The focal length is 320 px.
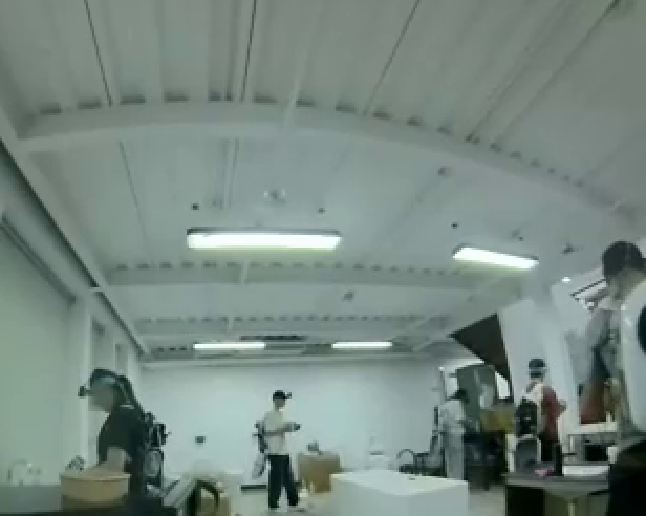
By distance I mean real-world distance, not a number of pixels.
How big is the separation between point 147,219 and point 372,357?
416.7 centimetres

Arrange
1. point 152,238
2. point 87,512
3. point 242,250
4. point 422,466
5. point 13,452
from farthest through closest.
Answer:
point 422,466 > point 242,250 > point 152,238 > point 13,452 > point 87,512

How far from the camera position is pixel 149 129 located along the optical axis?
160.4cm

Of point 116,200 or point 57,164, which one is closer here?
point 57,164

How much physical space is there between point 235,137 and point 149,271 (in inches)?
79.67

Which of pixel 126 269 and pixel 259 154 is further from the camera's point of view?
pixel 126 269

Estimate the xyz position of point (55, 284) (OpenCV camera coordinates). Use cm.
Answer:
(-243.3, 8.4, 228.4)

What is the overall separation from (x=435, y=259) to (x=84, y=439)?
4356 mm

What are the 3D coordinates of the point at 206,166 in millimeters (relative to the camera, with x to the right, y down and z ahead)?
(-774, -676, 2202)

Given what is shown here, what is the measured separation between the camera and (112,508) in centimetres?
34.9

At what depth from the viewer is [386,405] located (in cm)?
495.7

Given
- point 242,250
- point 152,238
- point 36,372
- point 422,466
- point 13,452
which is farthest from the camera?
point 422,466

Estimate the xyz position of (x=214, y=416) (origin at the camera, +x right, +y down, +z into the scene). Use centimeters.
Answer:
(-151.4, 231.3, 407.6)

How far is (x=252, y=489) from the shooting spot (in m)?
3.994

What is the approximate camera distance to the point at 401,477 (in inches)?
117.04

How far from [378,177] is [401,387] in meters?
3.787

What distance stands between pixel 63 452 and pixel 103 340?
171.9cm

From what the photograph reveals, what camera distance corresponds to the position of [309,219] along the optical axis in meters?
3.001

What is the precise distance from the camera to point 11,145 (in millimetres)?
1260

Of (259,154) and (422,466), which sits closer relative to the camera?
(259,154)

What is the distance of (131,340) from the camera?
3.893 meters

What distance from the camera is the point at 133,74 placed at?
1.492m

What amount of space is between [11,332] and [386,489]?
3443mm
